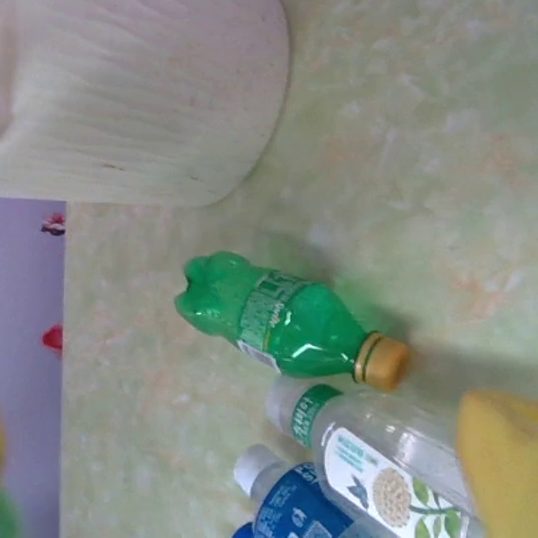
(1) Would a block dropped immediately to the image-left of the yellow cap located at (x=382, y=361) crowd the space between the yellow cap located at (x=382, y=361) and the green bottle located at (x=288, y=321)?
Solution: Yes
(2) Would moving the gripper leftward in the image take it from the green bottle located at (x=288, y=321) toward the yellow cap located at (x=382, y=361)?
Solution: No
